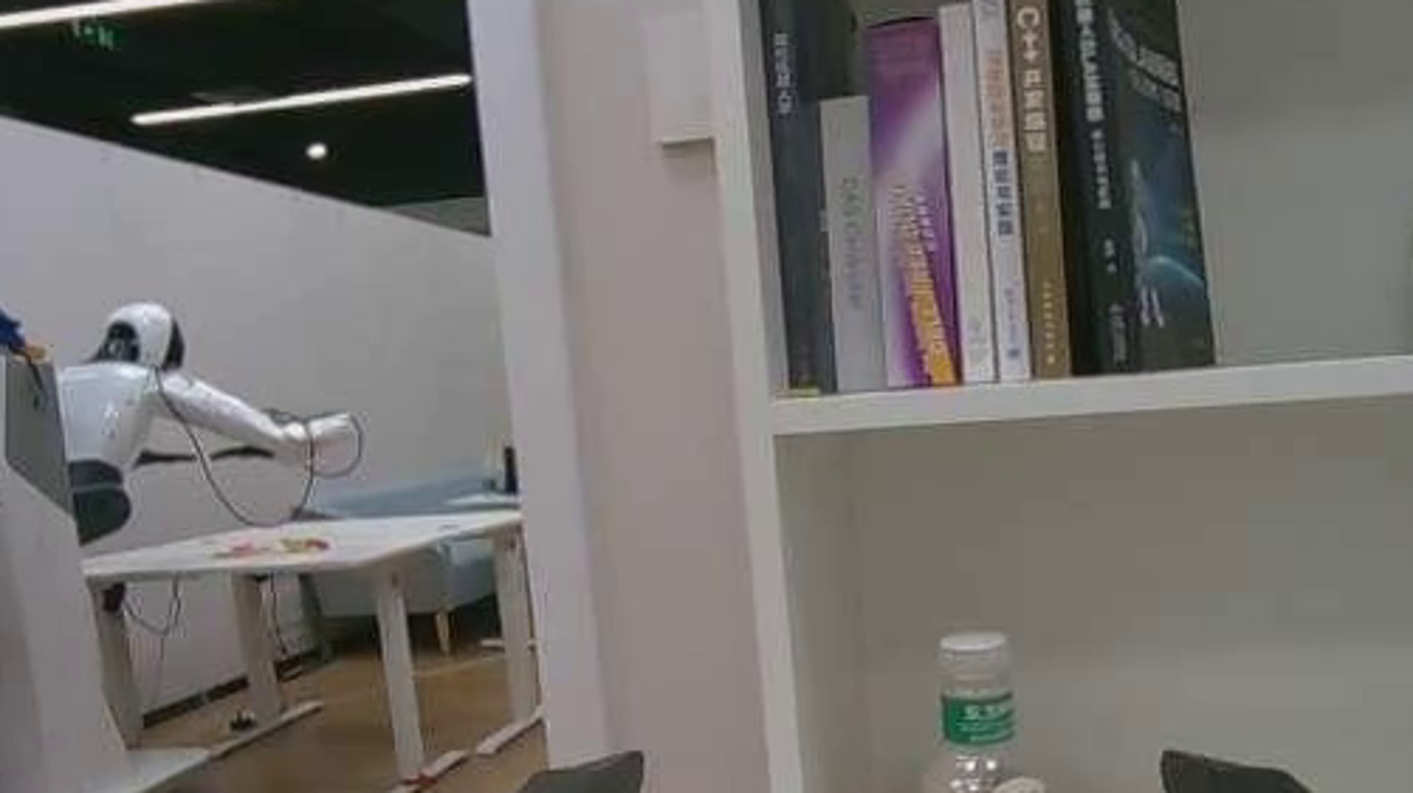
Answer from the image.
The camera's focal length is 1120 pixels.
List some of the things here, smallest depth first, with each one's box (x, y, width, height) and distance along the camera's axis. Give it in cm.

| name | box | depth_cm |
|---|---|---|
| small green object | [942, 691, 73, 57] | 60.9 |
| book | [936, 3, 60, 381] | 61.1 |
| book | [866, 17, 93, 370] | 61.6 |
| book | [821, 96, 65, 296] | 62.9 |
| gray sofa | [302, 474, 194, 181] | 511.0 |

